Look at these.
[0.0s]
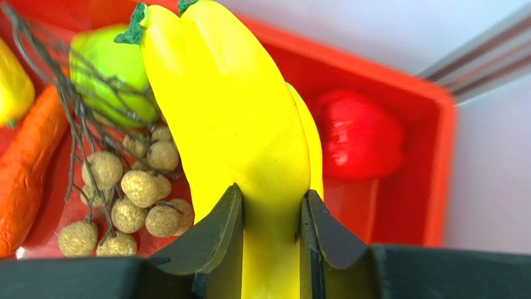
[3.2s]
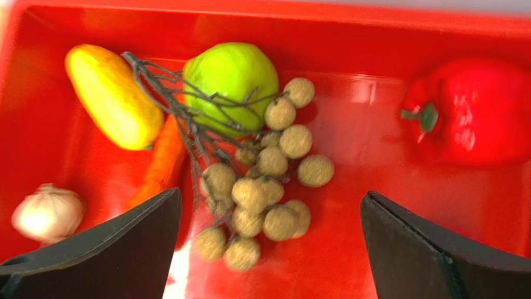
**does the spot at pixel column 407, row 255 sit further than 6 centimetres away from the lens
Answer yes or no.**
Yes.

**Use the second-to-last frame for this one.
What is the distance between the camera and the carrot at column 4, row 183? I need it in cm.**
22.8

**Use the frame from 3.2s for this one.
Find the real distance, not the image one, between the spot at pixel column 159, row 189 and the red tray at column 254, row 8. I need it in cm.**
15.7

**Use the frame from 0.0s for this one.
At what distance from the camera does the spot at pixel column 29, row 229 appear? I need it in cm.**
24.9

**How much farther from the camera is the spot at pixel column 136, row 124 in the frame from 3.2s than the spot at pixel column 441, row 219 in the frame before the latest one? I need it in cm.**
3.8

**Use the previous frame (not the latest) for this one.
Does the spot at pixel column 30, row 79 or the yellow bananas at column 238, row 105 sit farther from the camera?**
spot at pixel column 30, row 79

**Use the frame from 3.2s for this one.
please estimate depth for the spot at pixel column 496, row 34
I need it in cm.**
19.7

